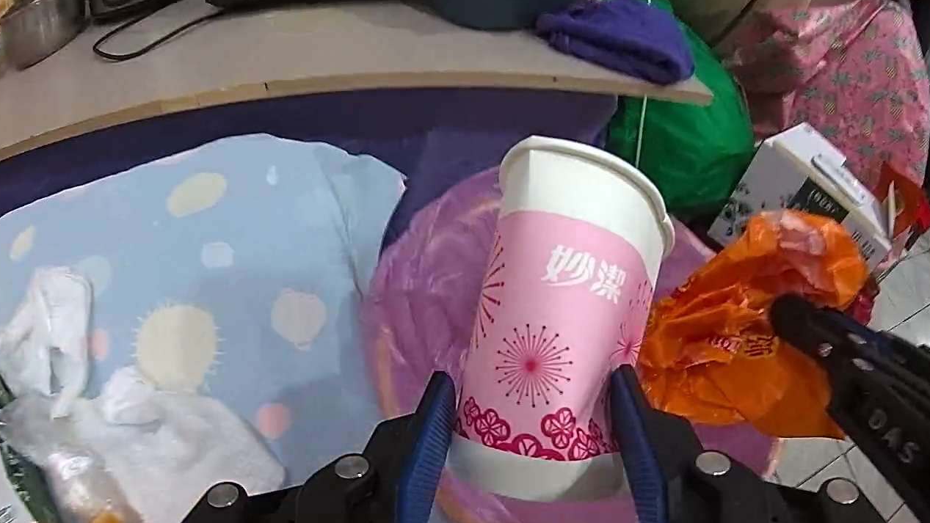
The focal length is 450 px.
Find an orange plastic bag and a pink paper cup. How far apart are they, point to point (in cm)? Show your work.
Orange plastic bag: pixel (714, 363), depth ≈ 17.0 cm
Pink paper cup: pixel (584, 227), depth ≈ 11.6 cm
Difference across the image ≈ 7.9 cm
Depth difference = 17.0 - 11.6 = 5.4 cm
Distance = sqrt(difference across the image^2 + depth difference^2) = sqrt(7.9^2 + 5.4^2) = 9.6 cm
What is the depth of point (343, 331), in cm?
24.5
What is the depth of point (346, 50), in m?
0.39
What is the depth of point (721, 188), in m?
0.71
